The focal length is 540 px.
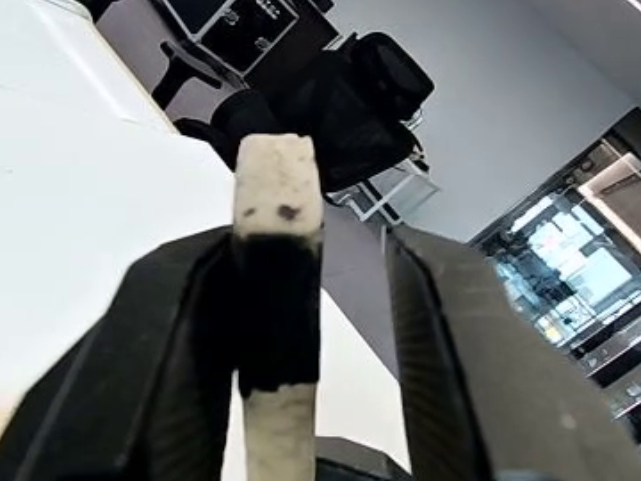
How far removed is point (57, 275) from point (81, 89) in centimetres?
29.3

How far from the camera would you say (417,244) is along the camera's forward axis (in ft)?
0.26

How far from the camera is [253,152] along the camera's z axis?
91 mm

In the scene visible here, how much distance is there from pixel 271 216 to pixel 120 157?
48.8 centimetres

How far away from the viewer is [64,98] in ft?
1.71

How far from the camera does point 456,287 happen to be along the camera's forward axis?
0.07 m

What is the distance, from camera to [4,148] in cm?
39.5

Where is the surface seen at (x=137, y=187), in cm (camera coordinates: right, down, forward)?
(-17.6, -5.1, 51.1)

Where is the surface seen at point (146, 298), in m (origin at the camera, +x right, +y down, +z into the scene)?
(-0.023, 0.008, 0.071)

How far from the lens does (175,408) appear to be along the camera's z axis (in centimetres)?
6.4

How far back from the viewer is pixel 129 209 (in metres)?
0.47

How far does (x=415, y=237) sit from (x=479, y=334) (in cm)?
2.2

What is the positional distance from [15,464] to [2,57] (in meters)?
0.54

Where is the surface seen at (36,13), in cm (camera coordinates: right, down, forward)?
(-33.4, -26.7, 61.0)

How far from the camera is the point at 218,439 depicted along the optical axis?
0.269 ft

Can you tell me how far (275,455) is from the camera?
97 mm
